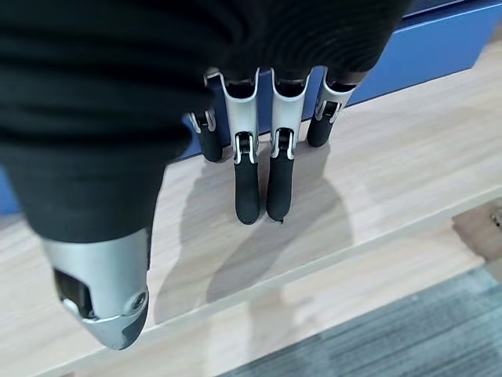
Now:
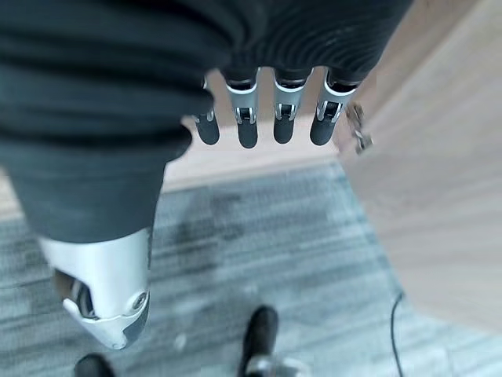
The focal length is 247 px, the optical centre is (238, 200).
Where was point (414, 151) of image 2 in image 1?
out of view
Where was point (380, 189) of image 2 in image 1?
out of view
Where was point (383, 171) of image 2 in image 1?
out of view
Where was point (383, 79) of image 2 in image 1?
out of view
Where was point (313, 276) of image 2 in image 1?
out of view
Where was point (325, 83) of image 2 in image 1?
on the gripper
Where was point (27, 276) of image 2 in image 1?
out of view
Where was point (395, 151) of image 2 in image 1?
out of view
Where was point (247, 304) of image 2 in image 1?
out of view
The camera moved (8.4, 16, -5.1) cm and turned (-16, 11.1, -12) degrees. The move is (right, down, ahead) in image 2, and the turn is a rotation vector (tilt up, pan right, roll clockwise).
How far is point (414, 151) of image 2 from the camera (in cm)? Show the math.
In image 1: out of view, so can't triangulate
Depth ≈ 42.5 cm
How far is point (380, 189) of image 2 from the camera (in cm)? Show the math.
In image 1: out of view, so can't triangulate
Depth ≈ 53.5 cm
